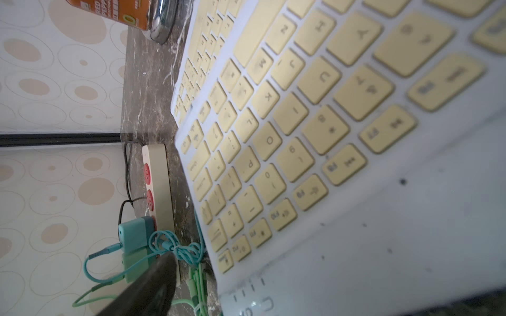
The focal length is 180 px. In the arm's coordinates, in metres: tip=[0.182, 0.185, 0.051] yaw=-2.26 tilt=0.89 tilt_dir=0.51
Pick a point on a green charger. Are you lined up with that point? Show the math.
Green charger: pixel (134, 268)
Where the gripper would land if it went straight down: (280, 240)
Gap right in the picture: about -0.241 m
Gap up in the picture: about -0.144 m
Picture right, in the arm's axes = (cos(yaw), sin(yaw)) = (cos(-2.26), sin(-2.26)) = (-0.636, -0.772)
Picture up, in the arm's axes = (-sin(yaw), cos(yaw)) = (0.772, -0.636)
Move = gap right * picture right + gap up * picture up = -0.241 * (-0.636, -0.772) + (-0.144) * (0.772, -0.636) = (0.042, 0.278) m
Goal = tip + move = (0.182, 0.185) + (0.042, 0.278) = (0.224, 0.463) m
Distance to move = sqrt(0.042^2 + 0.278^2) = 0.281 m
Lined up (within 0.02 m)? 0.281 >= 0.02, so no
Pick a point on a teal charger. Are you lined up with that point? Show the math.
Teal charger: pixel (135, 232)
Where the gripper would land if it went straight down: (280, 240)
Gap right in the picture: about -0.253 m
Gap up in the picture: about -0.096 m (measured parallel to the ground, though from here the point appears above the landing spot)
Picture right, in the arm's axes = (cos(yaw), sin(yaw)) = (cos(-2.26), sin(-2.26)) = (-0.636, -0.772)
Picture up, in the arm's axes = (-sin(yaw), cos(yaw)) = (0.772, -0.636)
Move = gap right * picture right + gap up * picture up = -0.253 * (-0.636, -0.772) + (-0.096) * (0.772, -0.636) = (0.087, 0.256) m
Goal = tip + move = (0.182, 0.185) + (0.087, 0.256) = (0.269, 0.441) m
Distance to move = sqrt(0.087^2 + 0.256^2) = 0.270 m
Lined up (within 0.02 m)? 0.270 >= 0.02, so no
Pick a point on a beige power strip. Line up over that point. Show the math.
Beige power strip: pixel (159, 178)
Where the gripper would land if it went straight down: (280, 240)
Gap right in the picture: about -0.271 m
Gap up in the picture: about -0.024 m (measured parallel to the ground, though from here the point appears above the landing spot)
Picture right, in the arm's axes = (cos(yaw), sin(yaw)) = (cos(-2.26), sin(-2.26)) = (-0.636, -0.772)
Picture up, in the arm's axes = (-sin(yaw), cos(yaw)) = (0.772, -0.636)
Move = gap right * picture right + gap up * picture up = -0.271 * (-0.636, -0.772) + (-0.024) * (0.772, -0.636) = (0.154, 0.224) m
Goal = tip + move = (0.182, 0.185) + (0.154, 0.224) = (0.336, 0.409) m
Distance to move = sqrt(0.154^2 + 0.224^2) = 0.272 m
Lined up before the move (within 0.02 m)? 0.272 >= 0.02, so no
